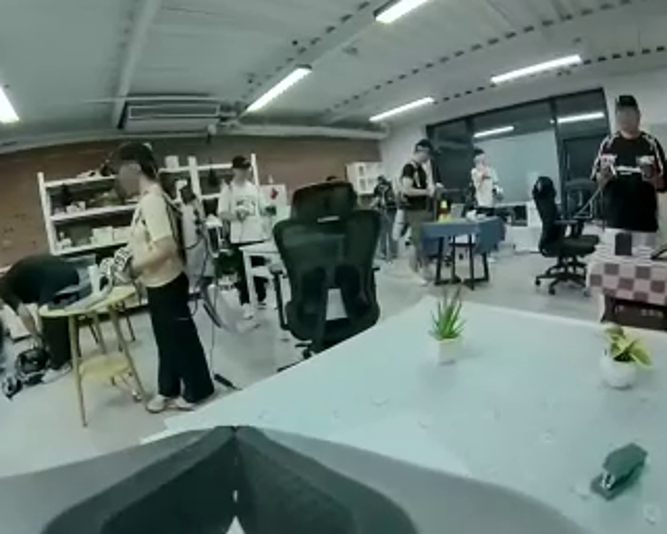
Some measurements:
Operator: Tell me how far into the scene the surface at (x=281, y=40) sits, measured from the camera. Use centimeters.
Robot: I'd say 297.8 centimeters.
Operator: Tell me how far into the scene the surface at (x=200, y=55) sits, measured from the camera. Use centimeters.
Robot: I'd say 282.2 centimeters.
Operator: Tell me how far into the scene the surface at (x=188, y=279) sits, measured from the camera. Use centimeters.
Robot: I'd say 150.9 centimeters.
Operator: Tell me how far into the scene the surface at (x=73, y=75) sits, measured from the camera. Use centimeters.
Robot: I'd say 221.7 centimeters.
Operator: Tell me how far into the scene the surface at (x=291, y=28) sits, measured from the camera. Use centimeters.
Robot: I'd say 277.1 centimeters.
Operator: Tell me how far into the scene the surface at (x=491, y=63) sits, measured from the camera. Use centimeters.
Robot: I'd say 419.1 centimeters.
